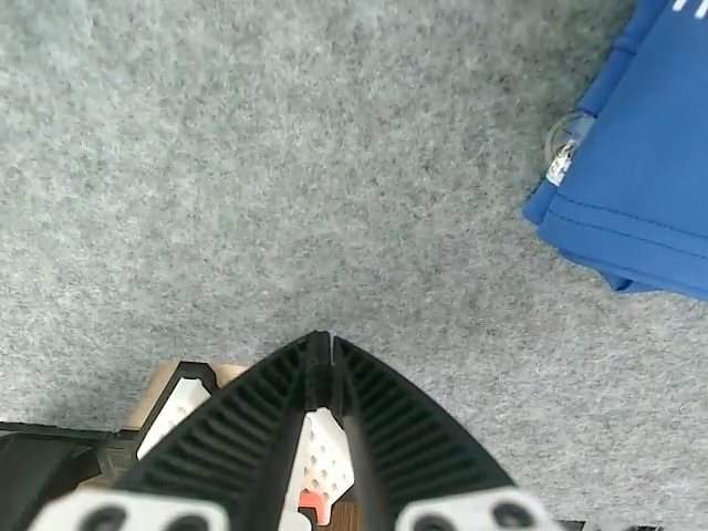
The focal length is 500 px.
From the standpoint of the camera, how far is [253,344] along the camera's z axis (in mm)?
231

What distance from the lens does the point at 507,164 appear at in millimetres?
182

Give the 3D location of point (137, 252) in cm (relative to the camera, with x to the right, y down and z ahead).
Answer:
(-9.6, -0.6, 21.1)

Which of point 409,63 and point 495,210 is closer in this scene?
point 409,63

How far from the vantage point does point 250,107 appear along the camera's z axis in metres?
0.178

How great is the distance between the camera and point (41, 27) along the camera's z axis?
0.553 ft

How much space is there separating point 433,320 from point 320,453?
0.089m

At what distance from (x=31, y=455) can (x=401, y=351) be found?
0.653 ft

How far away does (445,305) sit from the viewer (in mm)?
215

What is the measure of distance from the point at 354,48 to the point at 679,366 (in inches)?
7.68

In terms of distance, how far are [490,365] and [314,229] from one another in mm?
103

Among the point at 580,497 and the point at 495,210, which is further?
the point at 580,497

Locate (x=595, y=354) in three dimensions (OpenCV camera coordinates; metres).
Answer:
(0.103, 0.039, 0.223)

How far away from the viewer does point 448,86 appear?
0.170 metres

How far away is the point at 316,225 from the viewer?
199mm

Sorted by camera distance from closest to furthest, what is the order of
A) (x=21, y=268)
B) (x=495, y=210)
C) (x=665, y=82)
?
(x=665, y=82) → (x=495, y=210) → (x=21, y=268)

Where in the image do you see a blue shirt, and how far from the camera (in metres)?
(642, 166), 0.156 metres

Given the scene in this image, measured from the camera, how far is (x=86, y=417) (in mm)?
262
